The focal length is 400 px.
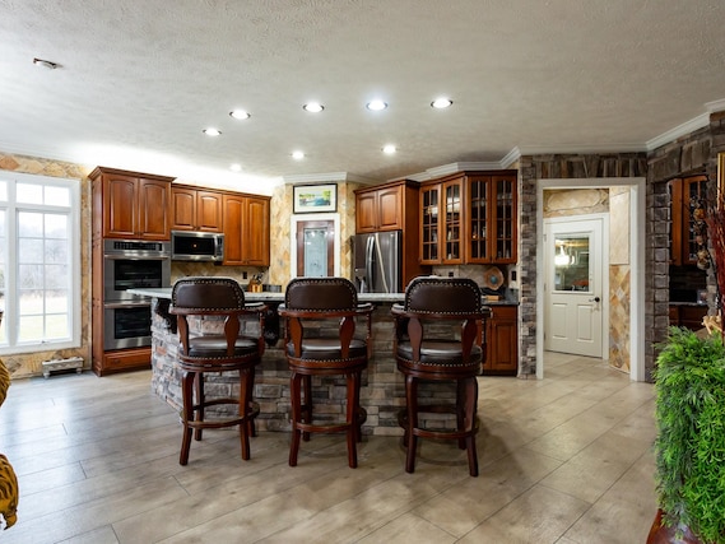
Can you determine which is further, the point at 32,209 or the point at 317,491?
the point at 32,209

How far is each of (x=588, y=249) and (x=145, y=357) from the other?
6.42 metres

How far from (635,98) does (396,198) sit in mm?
2920

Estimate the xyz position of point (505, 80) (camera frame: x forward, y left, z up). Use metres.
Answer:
(3.03, -1.07, 1.44)

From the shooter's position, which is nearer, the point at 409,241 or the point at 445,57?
the point at 445,57

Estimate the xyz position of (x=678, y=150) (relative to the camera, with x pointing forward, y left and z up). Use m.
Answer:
(4.16, -3.21, 1.23)

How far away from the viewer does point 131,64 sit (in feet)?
8.89

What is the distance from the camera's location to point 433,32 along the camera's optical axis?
240 centimetres

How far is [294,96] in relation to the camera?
3272 mm

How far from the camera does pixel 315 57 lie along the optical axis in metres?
2.67

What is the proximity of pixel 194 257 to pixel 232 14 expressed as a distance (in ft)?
12.8

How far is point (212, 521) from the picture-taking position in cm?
194

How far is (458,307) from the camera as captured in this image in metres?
2.34

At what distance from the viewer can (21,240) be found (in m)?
4.59

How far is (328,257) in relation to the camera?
6.11 metres

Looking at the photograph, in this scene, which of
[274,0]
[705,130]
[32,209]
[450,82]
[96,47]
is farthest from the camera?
[32,209]

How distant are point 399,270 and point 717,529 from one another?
4395 millimetres

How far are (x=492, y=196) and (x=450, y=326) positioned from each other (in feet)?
8.46

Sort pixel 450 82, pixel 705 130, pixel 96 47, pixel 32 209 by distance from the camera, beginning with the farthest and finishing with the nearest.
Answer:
1. pixel 32 209
2. pixel 705 130
3. pixel 450 82
4. pixel 96 47

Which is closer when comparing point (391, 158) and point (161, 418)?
point (161, 418)

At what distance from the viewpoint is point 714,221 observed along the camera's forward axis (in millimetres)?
1450

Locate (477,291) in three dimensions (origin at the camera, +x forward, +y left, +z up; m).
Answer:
(2.38, -0.68, -0.11)

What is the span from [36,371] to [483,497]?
5.17 metres
